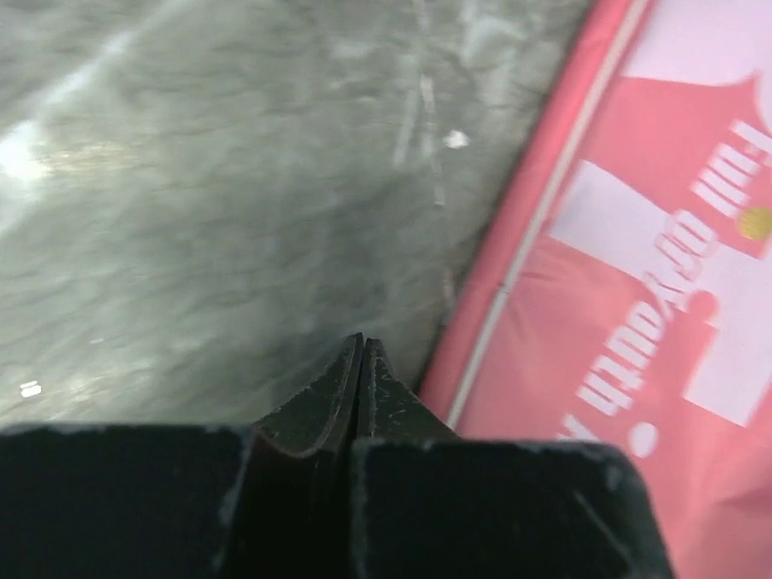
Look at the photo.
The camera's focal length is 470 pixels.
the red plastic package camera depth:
16cm
